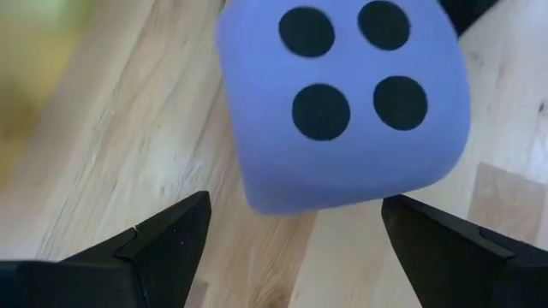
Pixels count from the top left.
Would the gripper have to move left or right to meet the die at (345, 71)? Reply in plain English.

From the hand's current position, the die is to the right.

